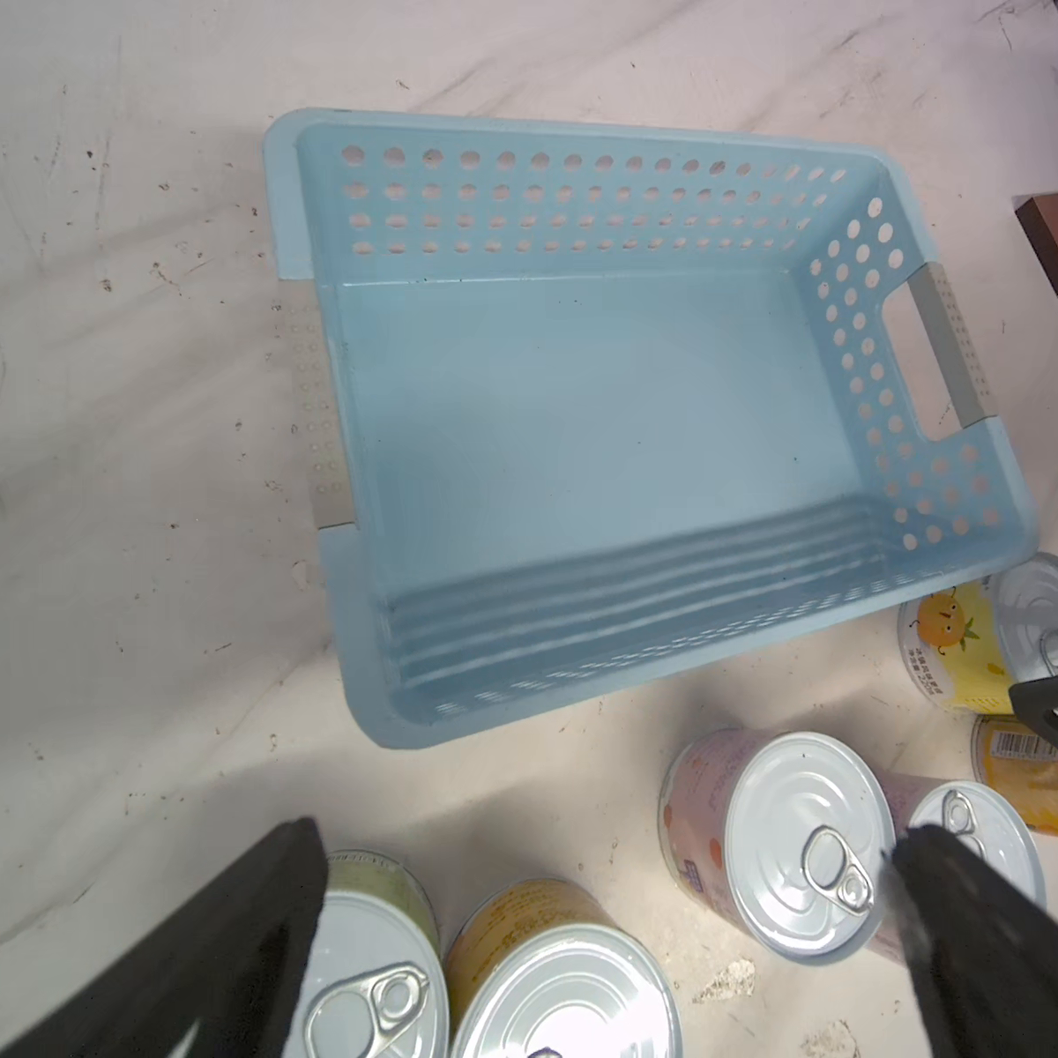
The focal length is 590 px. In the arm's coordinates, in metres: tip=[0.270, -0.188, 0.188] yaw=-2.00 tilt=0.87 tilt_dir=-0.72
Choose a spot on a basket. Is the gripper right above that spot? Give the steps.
Basket: pixel (591, 197)
Spot straight below the gripper: (484, 795)
Offset right in the image ≈ 0.024 m
Offset up in the image ≈ 0.245 m
Image right, in the arm's axes = (cos(yaw), sin(yaw)) = (cos(-2.00), sin(-2.00)) = (-0.416, -0.909)
Image up, in the arm's axes = (-sin(yaw), cos(yaw)) = (0.909, -0.416)
Move = offset right × image right + offset up × image up = 0.024 × (-0.416, -0.909) + 0.245 × (0.909, -0.416) = (0.213, -0.124) m
New position = tip + move = (0.270, -0.188) + (0.213, -0.124) = (0.483, -0.312) m
Length of the move = √(0.213² + (-0.124)²) = 0.246 m
Lined up (within 0.02 m)? 0.246 ≥ 0.02, so no
